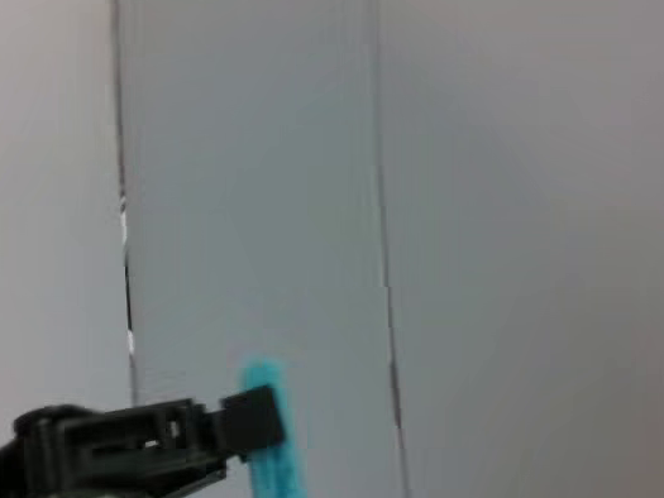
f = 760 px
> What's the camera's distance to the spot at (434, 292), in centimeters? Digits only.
54.3
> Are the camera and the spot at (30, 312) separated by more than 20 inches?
Yep.
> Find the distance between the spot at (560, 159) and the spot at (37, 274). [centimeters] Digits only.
55.4
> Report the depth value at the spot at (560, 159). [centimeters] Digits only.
47.6
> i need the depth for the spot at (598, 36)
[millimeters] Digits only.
462
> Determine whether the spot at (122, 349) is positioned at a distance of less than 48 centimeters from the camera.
Nope.
